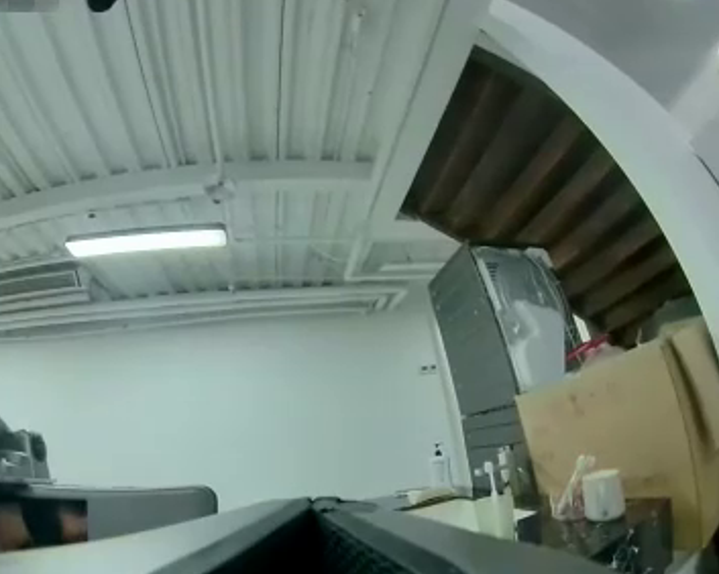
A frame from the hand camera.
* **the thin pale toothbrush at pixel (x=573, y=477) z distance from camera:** 53 cm
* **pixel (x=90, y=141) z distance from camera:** 142 cm
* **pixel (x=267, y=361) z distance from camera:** 290 cm
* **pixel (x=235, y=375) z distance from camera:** 274 cm
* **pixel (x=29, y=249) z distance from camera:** 181 cm
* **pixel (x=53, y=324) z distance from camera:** 243 cm
